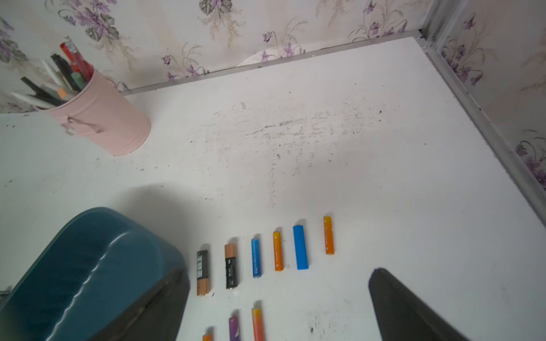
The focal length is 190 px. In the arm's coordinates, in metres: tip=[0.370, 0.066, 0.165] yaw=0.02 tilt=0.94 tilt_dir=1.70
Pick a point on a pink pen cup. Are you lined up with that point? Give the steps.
Pink pen cup: pixel (100, 121)
Going straight down, the gripper lands at: (292, 275)
Gap right in the picture ≈ -0.289 m
Gap up in the picture ≈ 0.200 m
Picture right, in the arm's axes = (cos(yaw), sin(yaw)) = (cos(0.02), sin(0.02)) = (1.000, 0.020)
Picture up, in the arm's axes = (-sin(yaw), cos(yaw)) = (-0.020, 1.000)
Move = gap right × picture right + gap up × picture up = -0.289 × (1.000, 0.020) + 0.200 × (-0.020, 1.000) = (-0.293, 0.194) m
Goal = tip + move = (0.370, 0.066) + (-0.293, 0.194) = (0.077, 0.260) m
Distance to move = √((-0.293)² + 0.194²) = 0.351 m
Lined up (within 0.02 m)? 0.351 ≥ 0.02, so no
